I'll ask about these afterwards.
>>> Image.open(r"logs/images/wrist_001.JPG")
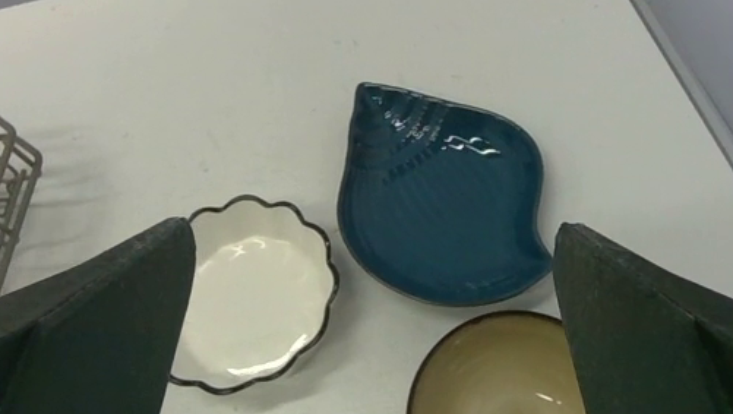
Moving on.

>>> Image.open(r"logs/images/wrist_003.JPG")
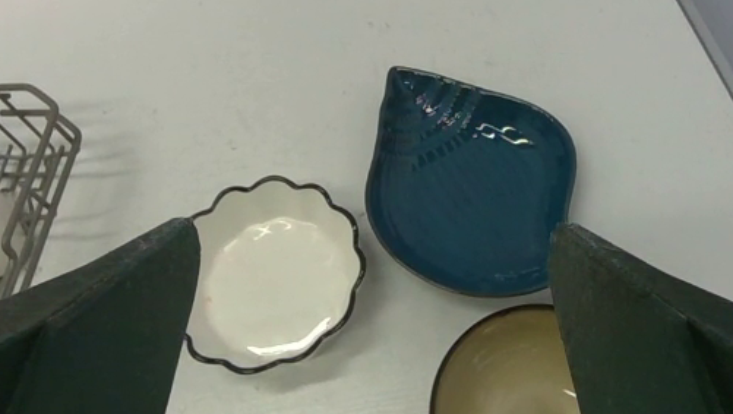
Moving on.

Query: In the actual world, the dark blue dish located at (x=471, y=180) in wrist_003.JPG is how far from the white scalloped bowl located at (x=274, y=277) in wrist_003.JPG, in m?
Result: 0.164 m
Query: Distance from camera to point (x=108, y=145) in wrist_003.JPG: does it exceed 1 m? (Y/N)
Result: N
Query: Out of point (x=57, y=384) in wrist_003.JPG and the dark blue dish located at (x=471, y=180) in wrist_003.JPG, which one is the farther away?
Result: the dark blue dish located at (x=471, y=180) in wrist_003.JPG
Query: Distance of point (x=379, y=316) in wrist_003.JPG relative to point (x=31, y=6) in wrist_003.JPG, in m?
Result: 0.507 m
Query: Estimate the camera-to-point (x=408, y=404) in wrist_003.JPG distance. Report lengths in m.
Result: 0.431 m
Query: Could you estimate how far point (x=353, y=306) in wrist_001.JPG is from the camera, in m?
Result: 0.471 m
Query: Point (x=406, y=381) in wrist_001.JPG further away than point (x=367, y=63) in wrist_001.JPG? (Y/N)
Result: N
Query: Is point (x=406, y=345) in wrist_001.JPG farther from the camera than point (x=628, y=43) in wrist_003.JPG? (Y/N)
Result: N
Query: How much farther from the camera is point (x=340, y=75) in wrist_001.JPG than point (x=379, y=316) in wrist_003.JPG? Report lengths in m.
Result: 0.113 m
